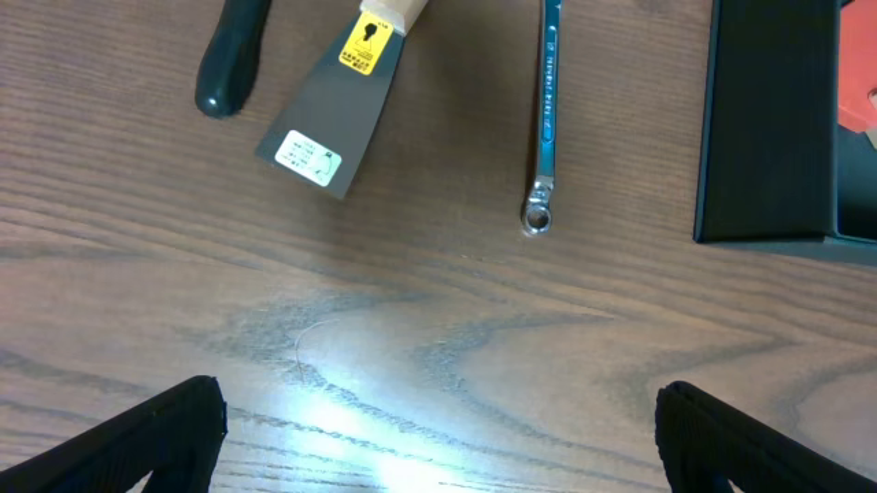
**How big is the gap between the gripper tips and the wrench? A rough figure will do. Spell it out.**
One hundred sixty-two millimetres.

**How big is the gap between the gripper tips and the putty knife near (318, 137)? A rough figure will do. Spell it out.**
One hundred seventy-two millimetres.

